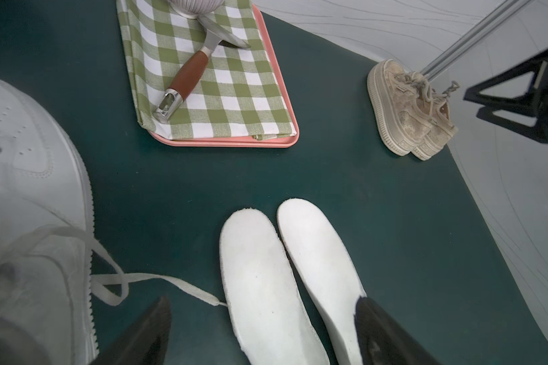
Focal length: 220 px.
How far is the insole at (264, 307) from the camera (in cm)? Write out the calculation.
Physical size ≈ 7.4 cm
Endpoints: (231, 321), (299, 294)
Size in the image = √((299 − 231)² + (321 − 294)²) = 73 px
Depth = focal length × physical size ÷ size in the image = 220 × 7.4 ÷ 73 = 22.3 cm
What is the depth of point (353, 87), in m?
0.502
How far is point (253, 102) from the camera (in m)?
0.329
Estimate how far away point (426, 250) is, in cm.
39.2
